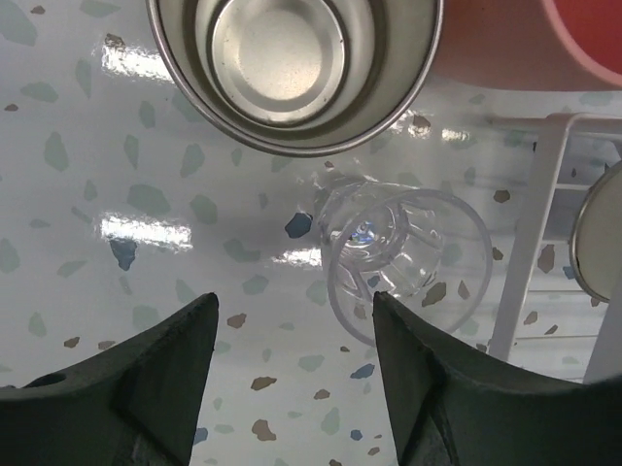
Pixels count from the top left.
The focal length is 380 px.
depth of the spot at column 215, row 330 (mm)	145
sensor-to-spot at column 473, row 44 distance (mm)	123
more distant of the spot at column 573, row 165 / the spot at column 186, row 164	spot at column 573, row 165
